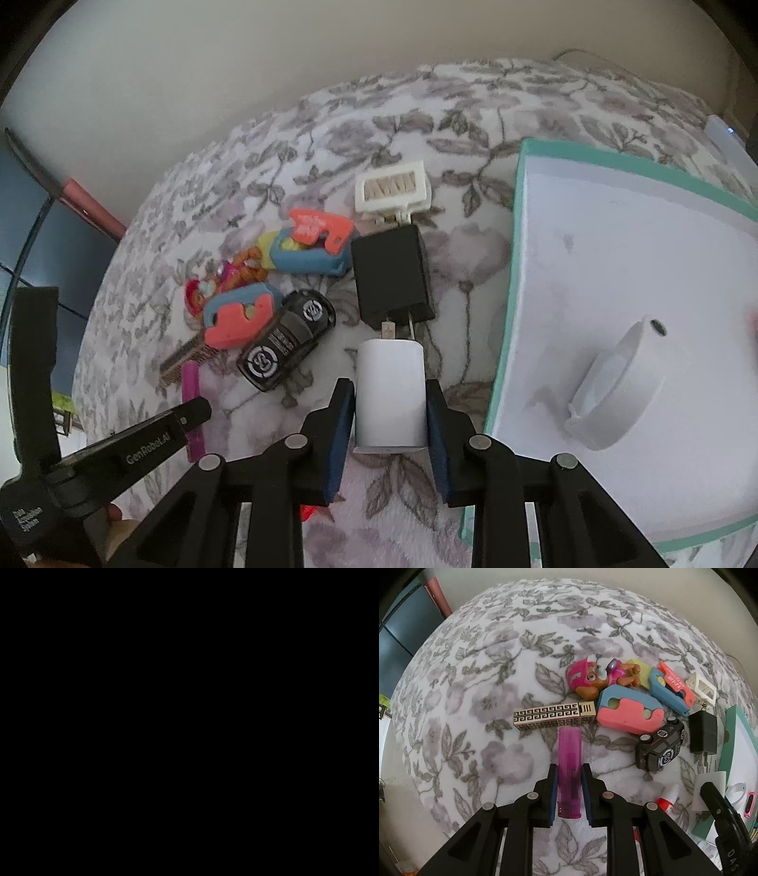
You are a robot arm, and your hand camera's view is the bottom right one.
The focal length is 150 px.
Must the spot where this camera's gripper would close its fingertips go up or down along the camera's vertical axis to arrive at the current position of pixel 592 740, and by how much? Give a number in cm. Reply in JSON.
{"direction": "up", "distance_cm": 2.5}

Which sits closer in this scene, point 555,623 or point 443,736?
point 443,736

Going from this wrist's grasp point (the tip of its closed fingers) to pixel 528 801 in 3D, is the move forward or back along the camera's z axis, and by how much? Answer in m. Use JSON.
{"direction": "back", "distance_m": 0.057}

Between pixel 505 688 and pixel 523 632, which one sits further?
pixel 523 632

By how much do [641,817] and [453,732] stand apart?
0.22 meters

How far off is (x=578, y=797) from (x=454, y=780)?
16.0 centimetres

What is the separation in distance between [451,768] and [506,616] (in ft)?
1.00

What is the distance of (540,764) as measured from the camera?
0.467 ft

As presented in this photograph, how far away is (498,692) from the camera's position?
0.545ft

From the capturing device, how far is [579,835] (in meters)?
0.12

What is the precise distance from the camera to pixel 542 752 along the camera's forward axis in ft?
0.48

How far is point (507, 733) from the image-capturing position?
0.15 meters

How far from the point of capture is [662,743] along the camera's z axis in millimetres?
112

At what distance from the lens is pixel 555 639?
0.604ft

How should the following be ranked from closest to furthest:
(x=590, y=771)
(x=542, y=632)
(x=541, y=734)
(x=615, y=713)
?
1. (x=590, y=771)
2. (x=615, y=713)
3. (x=541, y=734)
4. (x=542, y=632)

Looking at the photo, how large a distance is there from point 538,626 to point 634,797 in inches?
10.56

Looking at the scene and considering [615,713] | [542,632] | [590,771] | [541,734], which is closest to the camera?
[590,771]

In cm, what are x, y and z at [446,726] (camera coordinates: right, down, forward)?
(-17.8, -0.7, 15.9)

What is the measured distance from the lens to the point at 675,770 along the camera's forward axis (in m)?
0.13

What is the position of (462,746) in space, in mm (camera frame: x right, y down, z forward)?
(-134, 20, 150)

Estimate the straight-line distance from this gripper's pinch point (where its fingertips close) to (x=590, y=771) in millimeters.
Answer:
29

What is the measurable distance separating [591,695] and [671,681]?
109mm

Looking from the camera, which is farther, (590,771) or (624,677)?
(624,677)

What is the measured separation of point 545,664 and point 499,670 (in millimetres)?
67

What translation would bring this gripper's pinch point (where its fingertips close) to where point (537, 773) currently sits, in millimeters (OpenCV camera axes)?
(-30, 7, 10)

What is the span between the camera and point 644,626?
0.19 metres

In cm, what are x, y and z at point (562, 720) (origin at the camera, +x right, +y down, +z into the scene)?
(-0.5, -1.0, 13.9)
